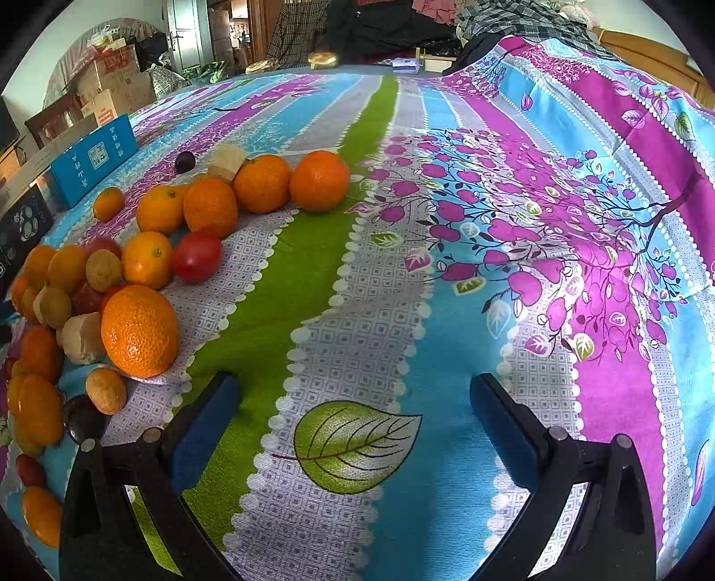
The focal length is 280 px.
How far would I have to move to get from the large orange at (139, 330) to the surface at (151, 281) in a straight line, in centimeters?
5

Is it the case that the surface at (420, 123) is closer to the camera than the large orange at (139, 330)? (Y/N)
N

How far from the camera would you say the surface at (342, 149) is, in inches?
9

